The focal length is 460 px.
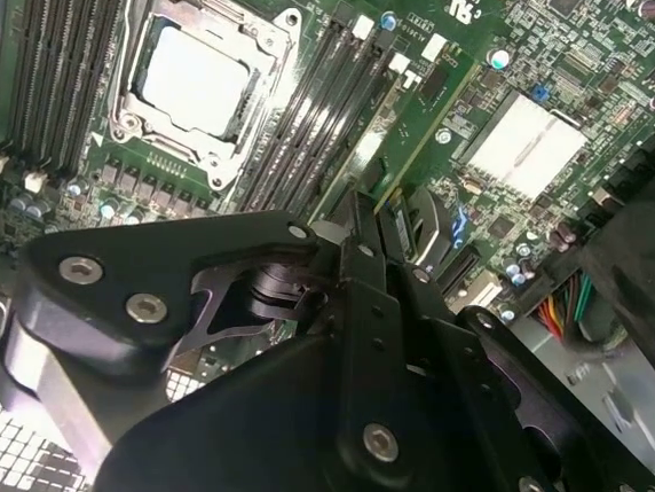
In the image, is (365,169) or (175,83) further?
(365,169)

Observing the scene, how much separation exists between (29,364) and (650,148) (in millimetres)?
268

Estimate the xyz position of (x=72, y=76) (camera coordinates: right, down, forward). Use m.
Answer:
(-0.124, -0.083, 0.220)

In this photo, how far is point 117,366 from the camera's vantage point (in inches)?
2.71

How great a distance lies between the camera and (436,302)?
12.1 centimetres

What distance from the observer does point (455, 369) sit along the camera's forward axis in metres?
0.087

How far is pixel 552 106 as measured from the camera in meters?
0.221

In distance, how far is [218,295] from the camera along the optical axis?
0.328ft

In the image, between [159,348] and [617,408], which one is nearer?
[159,348]

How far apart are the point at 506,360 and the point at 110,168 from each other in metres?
0.220

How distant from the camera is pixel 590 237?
23.4 centimetres

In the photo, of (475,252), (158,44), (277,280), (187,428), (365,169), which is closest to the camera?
(187,428)

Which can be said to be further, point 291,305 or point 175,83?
point 175,83

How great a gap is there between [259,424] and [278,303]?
4.8cm

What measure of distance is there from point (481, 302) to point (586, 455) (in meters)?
0.189

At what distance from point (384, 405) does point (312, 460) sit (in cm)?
1.4

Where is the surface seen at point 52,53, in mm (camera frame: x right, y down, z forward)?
(-131, -92, 215)

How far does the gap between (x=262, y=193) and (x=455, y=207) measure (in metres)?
0.107

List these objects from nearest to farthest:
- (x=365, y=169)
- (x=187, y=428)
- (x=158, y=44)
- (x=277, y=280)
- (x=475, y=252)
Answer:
(x=187, y=428)
(x=277, y=280)
(x=158, y=44)
(x=365, y=169)
(x=475, y=252)

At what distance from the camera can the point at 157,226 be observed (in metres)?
0.092

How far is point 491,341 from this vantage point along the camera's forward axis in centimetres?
11.3

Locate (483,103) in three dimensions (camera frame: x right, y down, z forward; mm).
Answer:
(77, -70, 222)

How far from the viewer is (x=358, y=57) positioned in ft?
0.691
